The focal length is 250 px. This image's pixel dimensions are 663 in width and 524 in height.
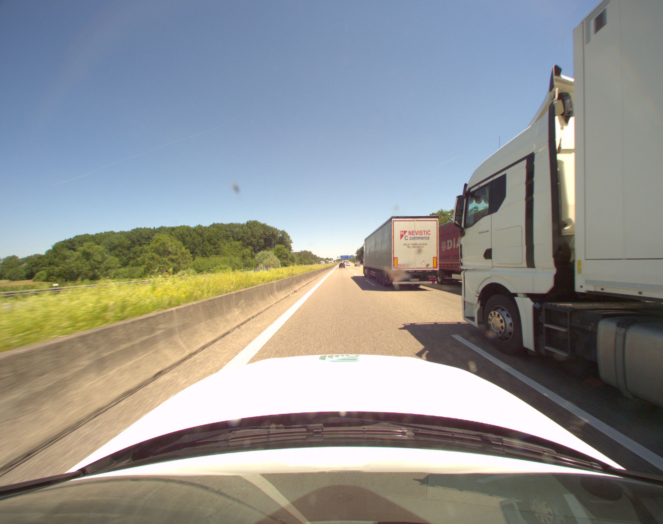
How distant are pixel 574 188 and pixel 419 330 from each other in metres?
3.86

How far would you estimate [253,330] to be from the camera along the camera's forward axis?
233 inches

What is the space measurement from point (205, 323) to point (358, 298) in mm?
7155

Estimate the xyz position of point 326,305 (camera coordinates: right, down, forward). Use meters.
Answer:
(-0.35, 1.69, 9.40)

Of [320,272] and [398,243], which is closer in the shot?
[398,243]

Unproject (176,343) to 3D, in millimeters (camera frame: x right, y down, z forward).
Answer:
(-2603, 1338, 4053)

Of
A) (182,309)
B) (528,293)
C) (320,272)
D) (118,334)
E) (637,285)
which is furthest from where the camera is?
(320,272)

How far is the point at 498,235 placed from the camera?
415cm

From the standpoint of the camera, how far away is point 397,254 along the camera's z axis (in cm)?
1214

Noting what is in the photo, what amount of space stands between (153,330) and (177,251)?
77.7m

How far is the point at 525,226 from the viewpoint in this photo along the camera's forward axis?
354 cm

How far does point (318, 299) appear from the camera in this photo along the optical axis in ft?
36.6

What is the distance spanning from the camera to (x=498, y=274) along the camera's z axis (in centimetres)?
424

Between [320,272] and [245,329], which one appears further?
[320,272]

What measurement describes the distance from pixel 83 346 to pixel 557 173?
5.79 m

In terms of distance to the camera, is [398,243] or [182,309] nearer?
[182,309]

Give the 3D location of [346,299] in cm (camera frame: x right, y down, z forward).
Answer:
(47, 170, 1101)

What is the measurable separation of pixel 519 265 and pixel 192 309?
5.55 meters

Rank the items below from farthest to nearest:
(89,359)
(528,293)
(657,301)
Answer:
(528,293) → (89,359) → (657,301)

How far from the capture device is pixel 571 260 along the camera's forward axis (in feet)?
9.39

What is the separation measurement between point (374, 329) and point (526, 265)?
3324mm

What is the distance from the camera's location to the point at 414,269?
478 inches

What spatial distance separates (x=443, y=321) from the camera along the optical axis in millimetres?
6506
